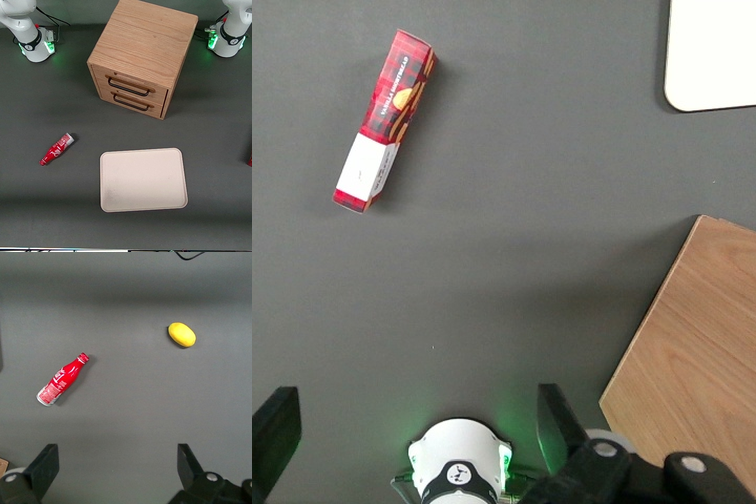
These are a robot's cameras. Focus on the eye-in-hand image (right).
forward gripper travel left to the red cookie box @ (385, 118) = 13.1 in.
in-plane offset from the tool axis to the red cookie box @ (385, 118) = Left: 2.2 in and up: 6.2 in.
